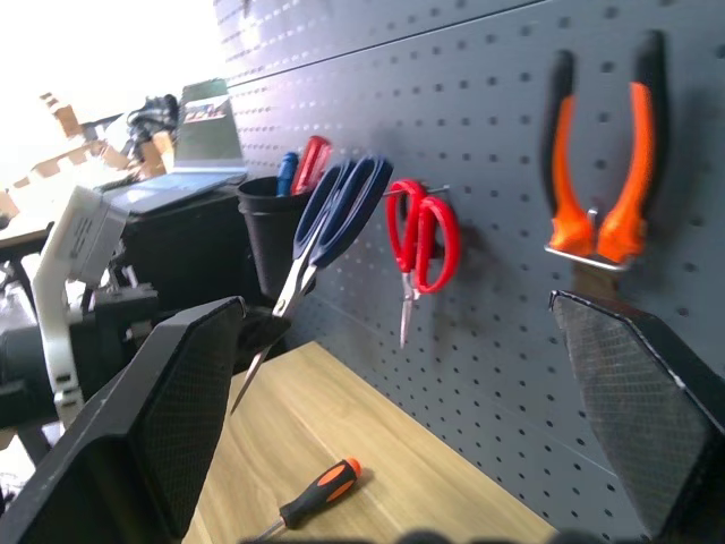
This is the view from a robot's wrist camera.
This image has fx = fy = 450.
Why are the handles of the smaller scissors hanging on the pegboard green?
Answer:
The handles of the smaller scissors hanging on the pegboard are red, not green.
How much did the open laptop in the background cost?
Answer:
The price of the laptop cannot be determined from the photo.
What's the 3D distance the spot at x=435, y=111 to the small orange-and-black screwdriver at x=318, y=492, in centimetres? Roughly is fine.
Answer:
34 cm
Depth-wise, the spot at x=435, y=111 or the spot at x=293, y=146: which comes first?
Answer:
the spot at x=435, y=111
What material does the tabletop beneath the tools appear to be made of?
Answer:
Light-coloured wood or a wood-effect material.
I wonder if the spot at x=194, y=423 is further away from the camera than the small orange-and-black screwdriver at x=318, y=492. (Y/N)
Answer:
N
